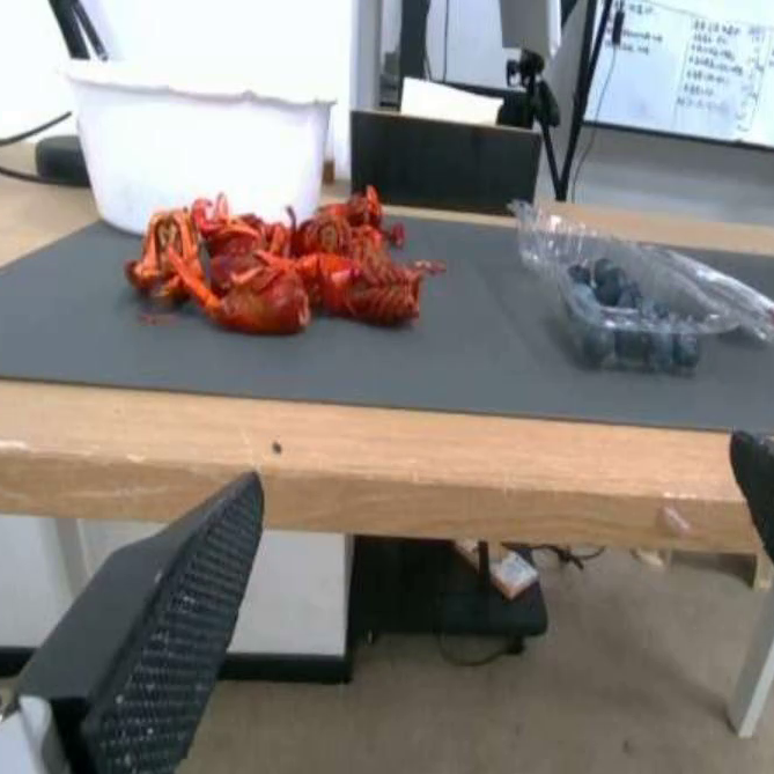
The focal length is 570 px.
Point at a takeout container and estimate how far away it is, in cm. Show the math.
Location: (170, 137)
Edge pixels: (83, 146), (324, 149)
Size in the image = sqrt((324 - 83)^2 + (149 - 146)^2) = 241 px
Actual size: about 18.7 cm
Depth = focal length * actual size / size in the image = 570 * 18.7 / 241 = 44.2 cm
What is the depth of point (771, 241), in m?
0.74
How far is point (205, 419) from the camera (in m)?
0.25
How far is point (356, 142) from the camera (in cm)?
65.7
